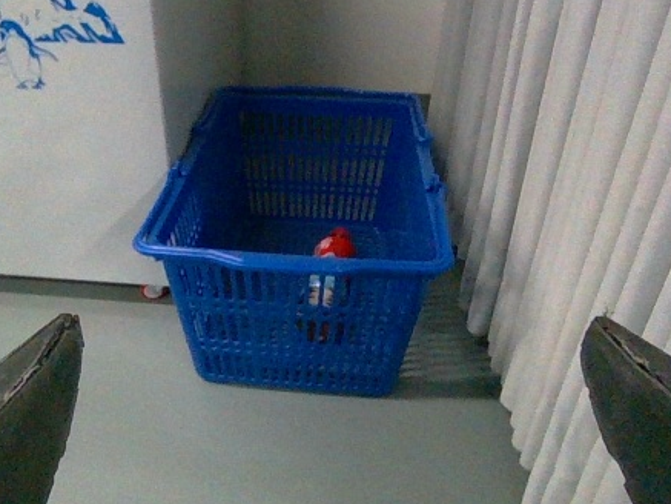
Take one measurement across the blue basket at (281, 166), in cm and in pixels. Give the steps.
True size ≈ 33.6 cm
Edge pixels: (143, 226), (450, 249)
Size in the image = √((450 - 143)² + (249 - 226)²) = 308 px
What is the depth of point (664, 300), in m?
0.41
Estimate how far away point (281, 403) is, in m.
0.78
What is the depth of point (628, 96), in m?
0.45
